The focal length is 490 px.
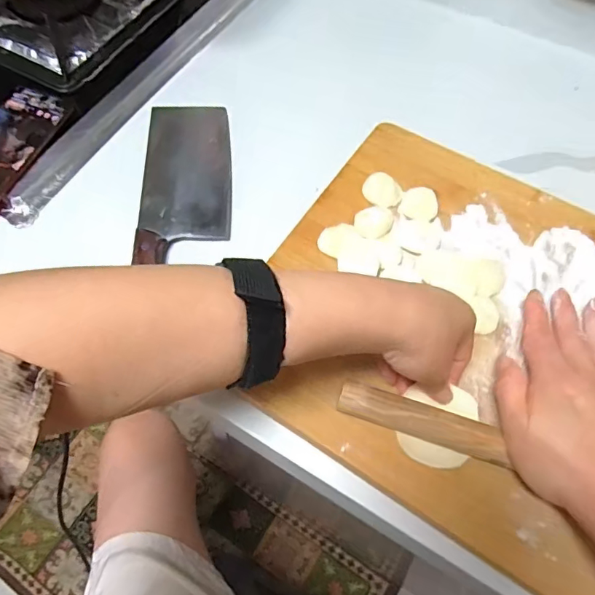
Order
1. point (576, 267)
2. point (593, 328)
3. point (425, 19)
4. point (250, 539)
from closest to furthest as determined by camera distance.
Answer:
point (593, 328) < point (576, 267) < point (425, 19) < point (250, 539)

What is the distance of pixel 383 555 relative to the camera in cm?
103.8

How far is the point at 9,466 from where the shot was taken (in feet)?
0.59

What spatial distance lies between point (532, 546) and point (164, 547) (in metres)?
0.37

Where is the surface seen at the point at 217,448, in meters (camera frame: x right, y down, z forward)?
(-0.189, 0.355, 1.104)

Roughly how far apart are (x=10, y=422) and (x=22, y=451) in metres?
0.01

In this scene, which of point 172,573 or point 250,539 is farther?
point 250,539

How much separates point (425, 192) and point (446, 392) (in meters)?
0.20

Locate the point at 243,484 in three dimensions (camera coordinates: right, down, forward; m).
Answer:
(-0.126, 0.432, 1.090)

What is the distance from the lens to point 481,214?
0.47m

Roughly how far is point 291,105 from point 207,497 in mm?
844

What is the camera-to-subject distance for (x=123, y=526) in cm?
54.9

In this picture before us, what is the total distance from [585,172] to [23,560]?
46.09 inches

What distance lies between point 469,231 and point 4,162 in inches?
18.01

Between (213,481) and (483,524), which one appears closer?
(483,524)

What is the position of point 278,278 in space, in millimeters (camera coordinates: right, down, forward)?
(-11, -9, 253)

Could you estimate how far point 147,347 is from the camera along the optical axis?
0.686ft

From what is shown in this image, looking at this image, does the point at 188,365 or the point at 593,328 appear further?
the point at 593,328

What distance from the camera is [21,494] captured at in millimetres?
965

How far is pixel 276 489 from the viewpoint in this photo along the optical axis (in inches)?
43.10

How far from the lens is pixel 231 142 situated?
1.772 feet

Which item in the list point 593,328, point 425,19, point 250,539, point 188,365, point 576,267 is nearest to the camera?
point 188,365

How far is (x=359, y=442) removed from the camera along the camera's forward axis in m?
0.36
